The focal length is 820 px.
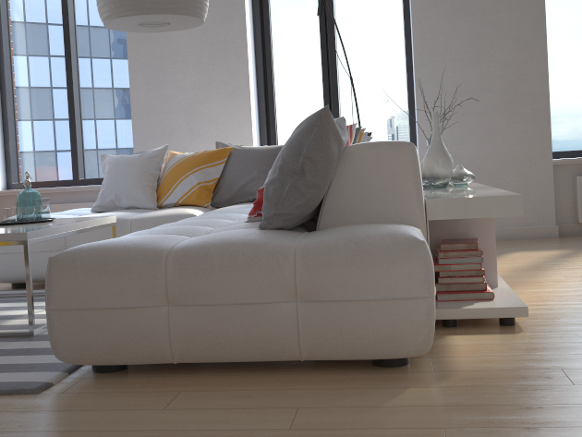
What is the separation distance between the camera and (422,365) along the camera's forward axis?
8.58 feet

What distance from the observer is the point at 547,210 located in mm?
6305

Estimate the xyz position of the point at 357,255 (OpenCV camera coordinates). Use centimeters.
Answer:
(20, 11, 251)

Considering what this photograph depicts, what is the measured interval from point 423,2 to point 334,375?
14.5 ft

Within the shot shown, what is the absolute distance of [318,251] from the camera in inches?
99.9

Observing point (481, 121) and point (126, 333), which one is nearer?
point (126, 333)

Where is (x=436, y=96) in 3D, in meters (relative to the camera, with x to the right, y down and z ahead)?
(1.13, -0.95, 6.35)

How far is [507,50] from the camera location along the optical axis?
247 inches

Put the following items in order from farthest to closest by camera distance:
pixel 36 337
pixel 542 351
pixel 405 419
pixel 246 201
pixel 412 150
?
pixel 246 201 → pixel 36 337 → pixel 412 150 → pixel 542 351 → pixel 405 419

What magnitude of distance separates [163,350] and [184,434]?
0.60 metres

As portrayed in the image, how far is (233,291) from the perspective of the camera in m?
2.56

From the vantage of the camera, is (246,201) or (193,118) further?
(193,118)

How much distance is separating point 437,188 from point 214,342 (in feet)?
6.43

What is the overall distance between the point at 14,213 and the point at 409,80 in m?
3.71

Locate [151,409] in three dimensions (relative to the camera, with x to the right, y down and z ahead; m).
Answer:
(-0.39, 0.53, 2.28)

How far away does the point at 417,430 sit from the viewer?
1.99 metres

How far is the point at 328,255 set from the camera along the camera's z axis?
253 centimetres

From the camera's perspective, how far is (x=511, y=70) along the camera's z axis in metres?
6.27

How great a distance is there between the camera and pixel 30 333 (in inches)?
134

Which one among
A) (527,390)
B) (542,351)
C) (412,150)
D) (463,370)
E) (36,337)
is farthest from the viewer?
(36,337)

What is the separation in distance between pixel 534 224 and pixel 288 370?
13.7ft

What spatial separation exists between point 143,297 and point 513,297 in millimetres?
1528

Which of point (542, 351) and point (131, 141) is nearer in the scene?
point (542, 351)
